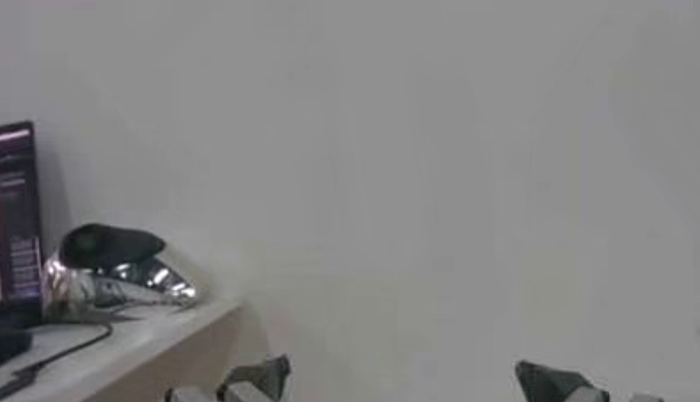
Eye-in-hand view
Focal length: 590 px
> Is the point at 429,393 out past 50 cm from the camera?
yes
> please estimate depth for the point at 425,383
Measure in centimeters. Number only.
70.5
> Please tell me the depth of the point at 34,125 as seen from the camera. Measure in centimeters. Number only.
81.7
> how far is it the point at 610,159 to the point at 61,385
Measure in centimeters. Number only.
57.4
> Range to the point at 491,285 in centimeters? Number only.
67.9
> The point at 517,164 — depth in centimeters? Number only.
66.4
